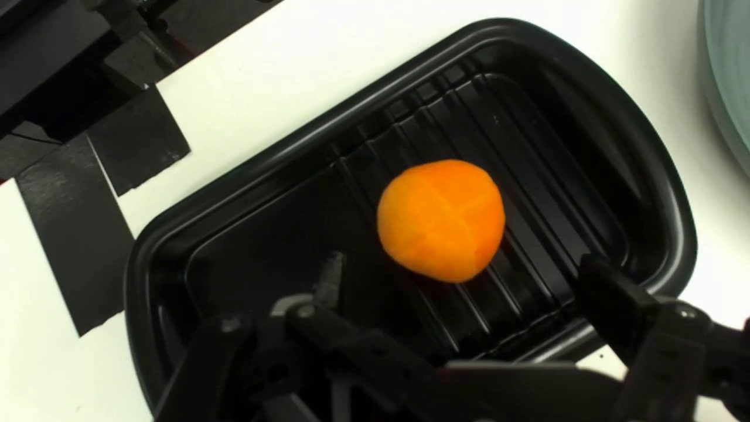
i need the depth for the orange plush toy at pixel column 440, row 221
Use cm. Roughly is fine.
Around 18 cm.
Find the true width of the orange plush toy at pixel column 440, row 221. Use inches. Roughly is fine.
Around 2 in across.
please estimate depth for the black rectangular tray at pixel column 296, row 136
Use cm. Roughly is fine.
21 cm from the camera.
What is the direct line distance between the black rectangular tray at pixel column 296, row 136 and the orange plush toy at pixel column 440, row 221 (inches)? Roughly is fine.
3 in or so.
